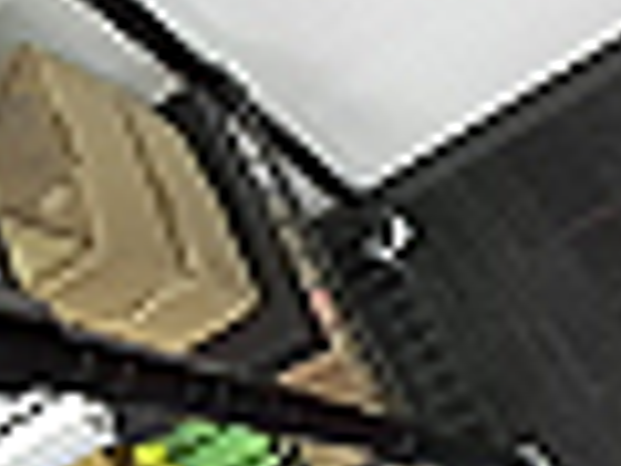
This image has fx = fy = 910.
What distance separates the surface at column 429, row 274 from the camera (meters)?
Around 1.30 m.
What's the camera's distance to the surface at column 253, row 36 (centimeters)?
Around 87 cm.
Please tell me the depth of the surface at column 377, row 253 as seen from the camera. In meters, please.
Around 1.19 m.
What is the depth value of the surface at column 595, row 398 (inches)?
Around 47 in.
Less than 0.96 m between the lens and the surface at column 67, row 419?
Yes.
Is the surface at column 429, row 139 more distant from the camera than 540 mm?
Yes.
